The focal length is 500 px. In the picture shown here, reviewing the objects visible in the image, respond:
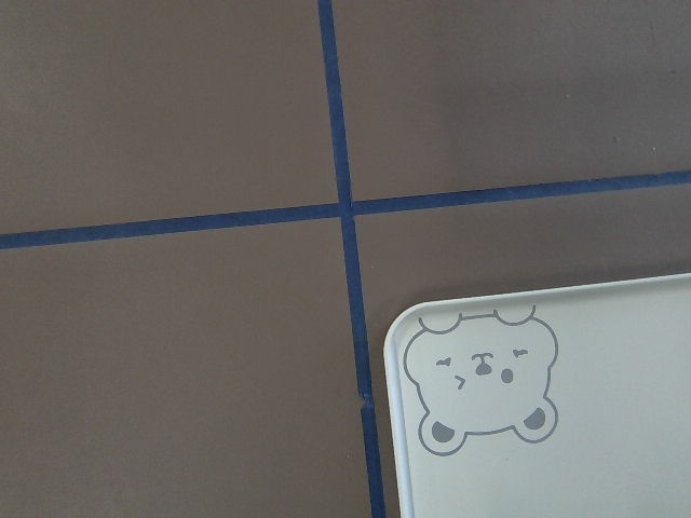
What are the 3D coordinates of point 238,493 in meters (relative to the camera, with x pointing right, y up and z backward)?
(-0.074, -0.160, -0.346)

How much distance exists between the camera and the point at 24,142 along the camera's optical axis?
34.0 centimetres

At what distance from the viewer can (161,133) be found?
1.139 ft

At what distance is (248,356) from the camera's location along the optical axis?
1.144 ft

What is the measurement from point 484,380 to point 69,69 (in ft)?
1.19

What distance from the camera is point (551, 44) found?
0.37 meters

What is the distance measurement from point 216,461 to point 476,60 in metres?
0.34

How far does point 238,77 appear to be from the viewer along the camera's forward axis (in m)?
0.35

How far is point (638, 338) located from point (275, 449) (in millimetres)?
275

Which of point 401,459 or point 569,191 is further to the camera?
point 569,191

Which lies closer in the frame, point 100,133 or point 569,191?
point 100,133

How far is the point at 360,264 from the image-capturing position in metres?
0.36

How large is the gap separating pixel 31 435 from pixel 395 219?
0.945ft

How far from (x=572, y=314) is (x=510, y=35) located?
0.21 meters

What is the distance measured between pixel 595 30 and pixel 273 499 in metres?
0.41

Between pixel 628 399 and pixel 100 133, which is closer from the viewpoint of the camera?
pixel 100 133

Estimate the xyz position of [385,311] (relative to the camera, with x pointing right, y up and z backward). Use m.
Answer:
(0.028, -0.035, -0.357)

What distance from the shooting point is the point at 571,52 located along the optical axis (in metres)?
0.37

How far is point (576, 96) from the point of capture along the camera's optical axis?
1.219ft

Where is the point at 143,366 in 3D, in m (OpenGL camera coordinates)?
(-0.139, -0.071, -0.343)

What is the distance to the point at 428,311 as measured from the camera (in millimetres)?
356
